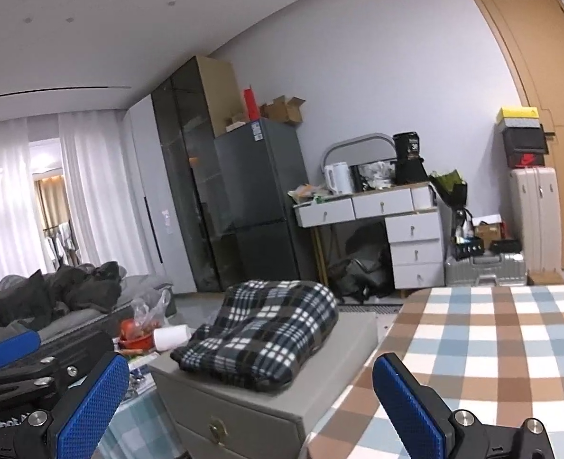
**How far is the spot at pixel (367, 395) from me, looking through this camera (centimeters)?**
42.0 centimeters

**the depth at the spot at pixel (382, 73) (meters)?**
1.796 meters

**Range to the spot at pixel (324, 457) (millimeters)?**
303 millimeters

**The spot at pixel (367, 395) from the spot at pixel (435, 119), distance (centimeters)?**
184.6 centimeters

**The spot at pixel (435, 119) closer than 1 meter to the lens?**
no

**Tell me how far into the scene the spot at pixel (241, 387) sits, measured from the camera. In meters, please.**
0.442 meters

